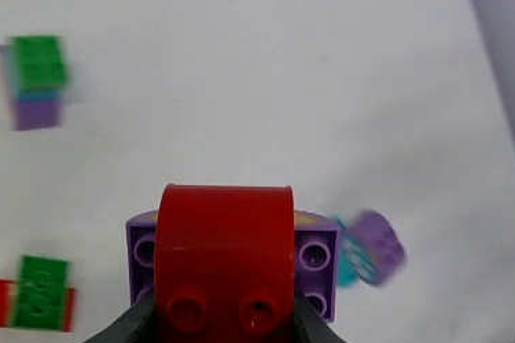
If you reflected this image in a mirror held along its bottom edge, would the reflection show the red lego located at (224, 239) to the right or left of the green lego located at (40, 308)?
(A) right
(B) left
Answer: (A) right
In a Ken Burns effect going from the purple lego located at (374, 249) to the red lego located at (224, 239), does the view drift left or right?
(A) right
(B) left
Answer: (B) left
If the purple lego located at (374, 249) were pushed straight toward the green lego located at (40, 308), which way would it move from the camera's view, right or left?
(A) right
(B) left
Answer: (B) left
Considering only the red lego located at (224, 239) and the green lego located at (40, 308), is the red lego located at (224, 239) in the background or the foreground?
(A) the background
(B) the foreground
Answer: (B) the foreground
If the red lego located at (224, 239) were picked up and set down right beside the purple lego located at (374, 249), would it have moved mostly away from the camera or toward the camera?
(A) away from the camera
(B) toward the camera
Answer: (A) away from the camera
